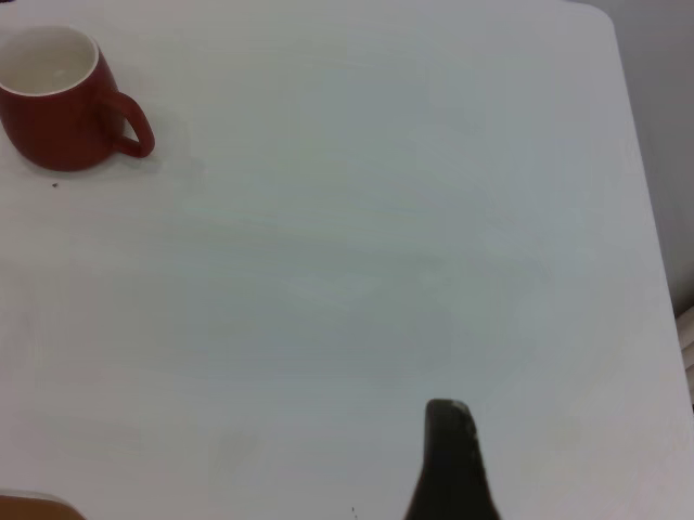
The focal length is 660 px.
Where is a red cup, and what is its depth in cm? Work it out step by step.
Position in the image: (66, 102)
Endpoints: (56, 27), (85, 168)
Size in pixels = sqrt((85 - 56)^2 + (168 - 27)^2) = 144 px
Physical size: about 10.7 cm
Depth = focal length * physical size / size in pixels = 660 * 10.7 / 144 = 49.0 cm
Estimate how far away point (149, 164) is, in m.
0.554
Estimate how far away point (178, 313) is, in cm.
48.8
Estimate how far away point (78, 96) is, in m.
0.481
